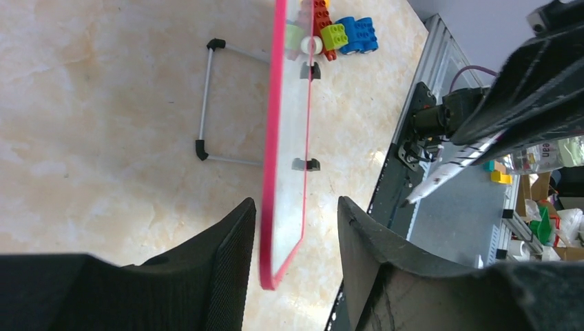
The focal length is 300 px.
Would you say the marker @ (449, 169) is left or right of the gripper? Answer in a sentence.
To reach the marker @ (449, 169), the hand has to go right.

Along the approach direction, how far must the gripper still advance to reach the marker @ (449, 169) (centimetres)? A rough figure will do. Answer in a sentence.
For the fingertips to be even with the marker @ (449, 169), the arm must advance 4 centimetres.

